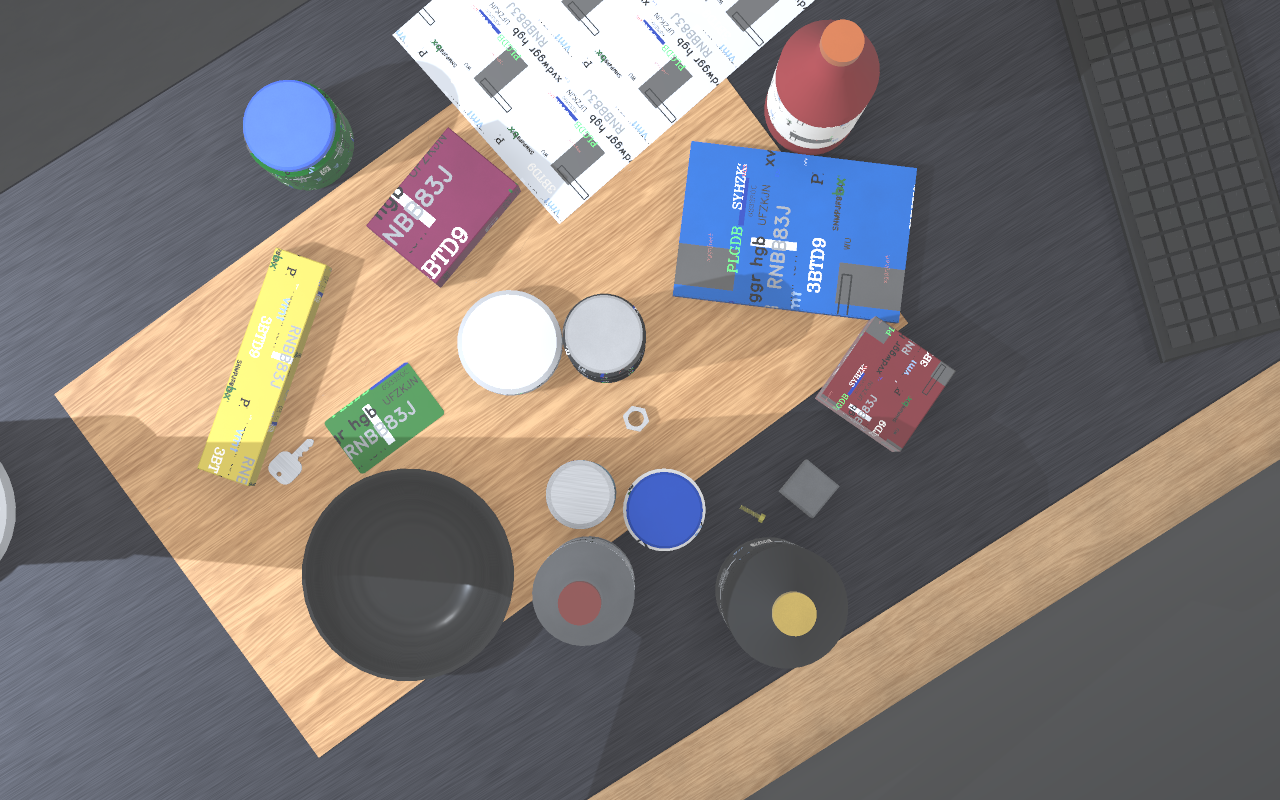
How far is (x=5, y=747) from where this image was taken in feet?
6.108

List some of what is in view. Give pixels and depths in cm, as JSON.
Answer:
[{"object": "box", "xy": [444, 207], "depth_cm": 182.9}]

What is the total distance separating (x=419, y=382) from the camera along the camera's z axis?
6.131 ft

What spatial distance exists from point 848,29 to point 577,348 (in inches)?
12.90

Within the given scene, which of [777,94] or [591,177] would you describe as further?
[591,177]

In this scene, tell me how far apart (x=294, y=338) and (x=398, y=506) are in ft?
0.529

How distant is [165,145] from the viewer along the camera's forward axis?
187.7 centimetres

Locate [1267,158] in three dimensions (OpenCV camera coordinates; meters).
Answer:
(0.517, -0.199, 1.866)

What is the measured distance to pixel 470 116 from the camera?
1876 mm

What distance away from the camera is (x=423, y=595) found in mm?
1860

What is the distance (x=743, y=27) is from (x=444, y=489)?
0.456 m

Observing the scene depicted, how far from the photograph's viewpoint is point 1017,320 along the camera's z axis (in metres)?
1.874

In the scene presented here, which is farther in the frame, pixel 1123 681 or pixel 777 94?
pixel 1123 681

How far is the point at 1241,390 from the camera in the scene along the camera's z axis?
2657 millimetres

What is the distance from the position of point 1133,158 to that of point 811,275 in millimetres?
282

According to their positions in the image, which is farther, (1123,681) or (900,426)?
(1123,681)

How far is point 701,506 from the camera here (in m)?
1.756

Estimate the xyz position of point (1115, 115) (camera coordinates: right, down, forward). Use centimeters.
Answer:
(39.1, -23.4, 186.2)
